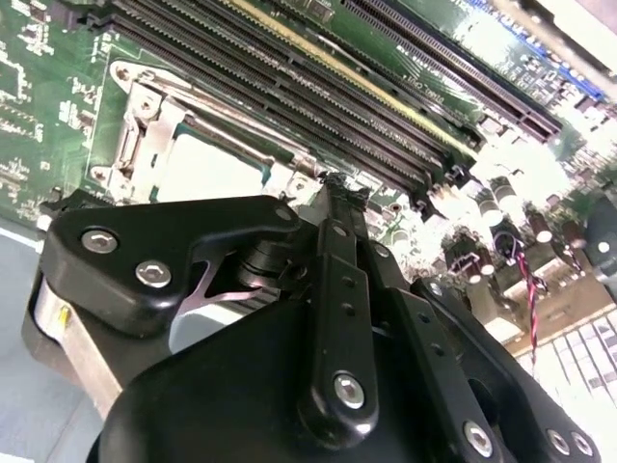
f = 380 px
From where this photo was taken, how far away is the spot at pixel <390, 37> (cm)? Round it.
12 cm.
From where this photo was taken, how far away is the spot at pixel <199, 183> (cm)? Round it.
17 cm.
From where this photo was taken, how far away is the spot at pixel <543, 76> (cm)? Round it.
13 cm.
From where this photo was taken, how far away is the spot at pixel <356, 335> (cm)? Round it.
8 cm.
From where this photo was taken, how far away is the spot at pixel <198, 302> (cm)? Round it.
10 cm.
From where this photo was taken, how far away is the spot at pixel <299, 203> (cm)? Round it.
17 cm.
